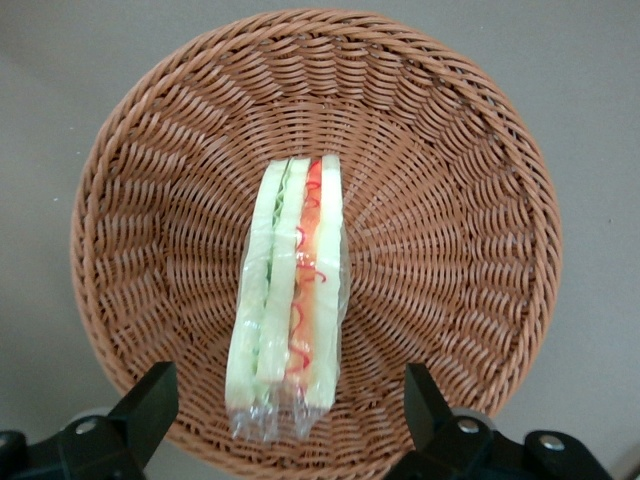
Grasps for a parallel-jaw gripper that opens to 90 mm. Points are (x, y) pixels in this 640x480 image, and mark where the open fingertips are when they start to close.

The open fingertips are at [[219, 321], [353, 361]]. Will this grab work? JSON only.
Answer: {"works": true}

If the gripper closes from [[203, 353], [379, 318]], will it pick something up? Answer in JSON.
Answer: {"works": true}

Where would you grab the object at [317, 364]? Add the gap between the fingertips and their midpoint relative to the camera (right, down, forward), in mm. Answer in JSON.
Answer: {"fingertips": [[212, 312], [371, 305]], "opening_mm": 79, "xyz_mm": [-16, 31, 191]}

